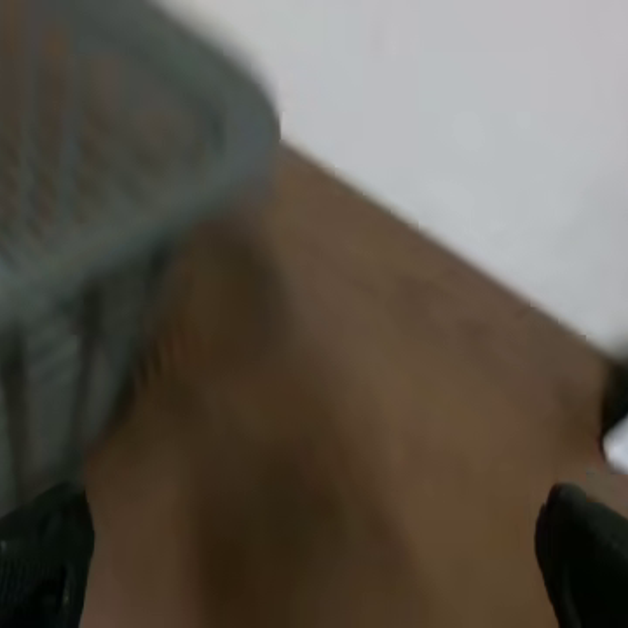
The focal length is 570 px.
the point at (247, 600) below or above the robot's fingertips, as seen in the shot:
Below
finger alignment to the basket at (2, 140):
Left by 194mm, then up by 15mm
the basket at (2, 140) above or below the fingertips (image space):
Above
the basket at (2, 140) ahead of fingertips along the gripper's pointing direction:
294mm
